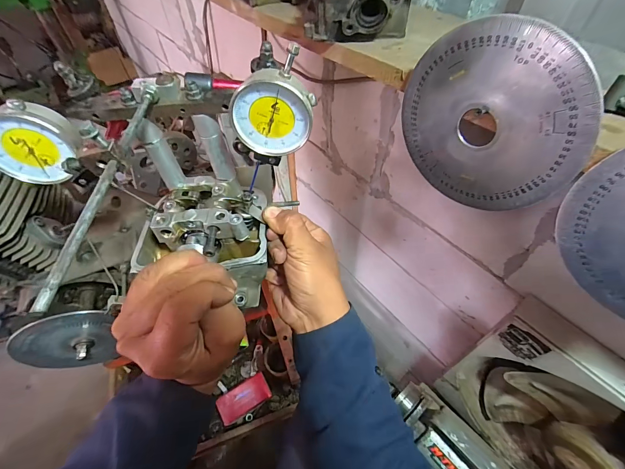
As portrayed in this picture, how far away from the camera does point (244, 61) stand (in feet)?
2.824

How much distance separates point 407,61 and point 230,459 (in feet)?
3.764

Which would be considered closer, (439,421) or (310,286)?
(310,286)

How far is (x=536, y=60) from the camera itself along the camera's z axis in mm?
210

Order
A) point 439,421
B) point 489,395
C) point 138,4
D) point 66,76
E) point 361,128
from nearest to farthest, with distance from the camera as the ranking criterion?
point 66,76 < point 439,421 < point 361,128 < point 489,395 < point 138,4

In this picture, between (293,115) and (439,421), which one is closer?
(293,115)

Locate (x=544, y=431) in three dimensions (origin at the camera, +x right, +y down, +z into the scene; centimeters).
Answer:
(38.2, 32.4, 48.9)

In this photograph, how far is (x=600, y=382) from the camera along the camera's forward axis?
1.126ft

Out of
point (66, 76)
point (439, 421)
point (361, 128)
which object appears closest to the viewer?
point (66, 76)

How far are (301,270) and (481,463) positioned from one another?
370mm

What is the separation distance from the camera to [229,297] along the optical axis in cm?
20.9

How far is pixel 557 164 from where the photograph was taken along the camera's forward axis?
23.1 cm

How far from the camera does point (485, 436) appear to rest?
2.051ft

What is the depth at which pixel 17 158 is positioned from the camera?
0.214m

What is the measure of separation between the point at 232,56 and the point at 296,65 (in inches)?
15.59

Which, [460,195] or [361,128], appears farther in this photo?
[361,128]

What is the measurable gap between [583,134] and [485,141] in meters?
0.069

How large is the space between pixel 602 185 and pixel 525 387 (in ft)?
1.310

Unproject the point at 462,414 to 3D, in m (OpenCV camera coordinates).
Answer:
(0.323, 0.388, 0.640)

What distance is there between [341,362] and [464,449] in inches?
10.48

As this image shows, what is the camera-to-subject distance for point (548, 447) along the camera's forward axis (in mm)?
492

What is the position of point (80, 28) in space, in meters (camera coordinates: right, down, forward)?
(-1.443, -1.277, 1.835)

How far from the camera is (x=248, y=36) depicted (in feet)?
2.655
